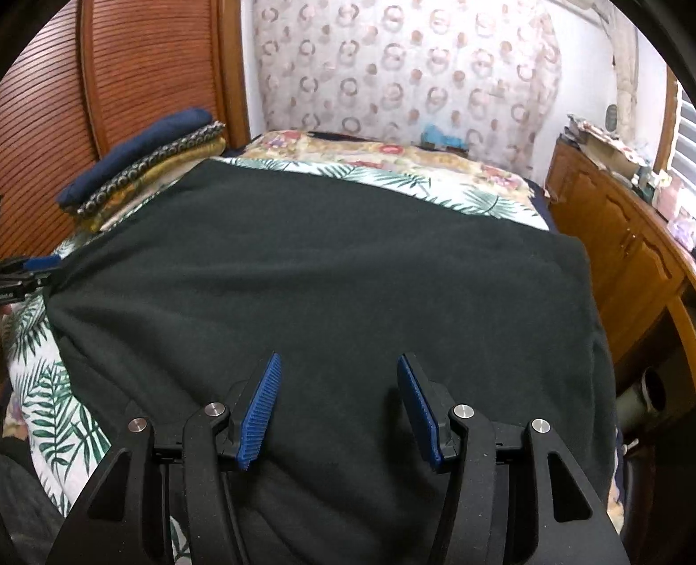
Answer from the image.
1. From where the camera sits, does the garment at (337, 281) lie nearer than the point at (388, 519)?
No
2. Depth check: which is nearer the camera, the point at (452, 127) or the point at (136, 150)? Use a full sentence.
Between the point at (452, 127) and the point at (136, 150), the one that comes first in depth is the point at (136, 150).
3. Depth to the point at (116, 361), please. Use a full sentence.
The camera is separated from the point at (116, 361) by 0.130 m.
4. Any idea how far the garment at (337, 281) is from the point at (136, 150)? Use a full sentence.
The 3D distance between the garment at (337, 281) and the point at (136, 150) comes to 0.371 m.
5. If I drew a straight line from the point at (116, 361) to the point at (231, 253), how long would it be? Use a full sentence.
From the point at (116, 361) to the point at (231, 253) it is 0.131 m.
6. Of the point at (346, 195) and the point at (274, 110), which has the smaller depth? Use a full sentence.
Between the point at (346, 195) and the point at (274, 110), the one more in the foreground is the point at (346, 195).
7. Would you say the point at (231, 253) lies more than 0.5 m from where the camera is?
No
